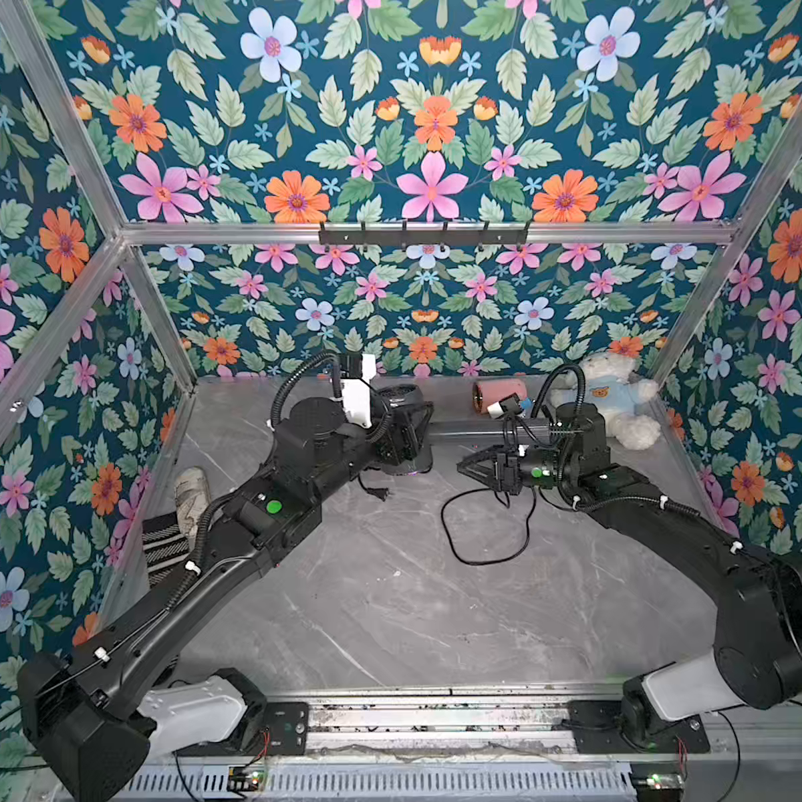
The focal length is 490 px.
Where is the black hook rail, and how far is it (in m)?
(405, 236), 0.934 m
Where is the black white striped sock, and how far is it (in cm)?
(156, 538), 95.0 cm
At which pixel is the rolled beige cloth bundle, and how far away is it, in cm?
(191, 487), 99.1 cm
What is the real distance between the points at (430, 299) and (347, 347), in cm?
23.6
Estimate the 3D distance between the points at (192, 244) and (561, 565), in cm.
96.1
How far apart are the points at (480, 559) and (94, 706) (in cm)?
67.6
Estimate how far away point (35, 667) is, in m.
0.400
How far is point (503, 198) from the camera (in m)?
0.916
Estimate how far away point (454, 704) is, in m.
0.783
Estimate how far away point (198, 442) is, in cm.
111.1
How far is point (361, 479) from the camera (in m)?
1.041
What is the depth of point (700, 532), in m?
0.527
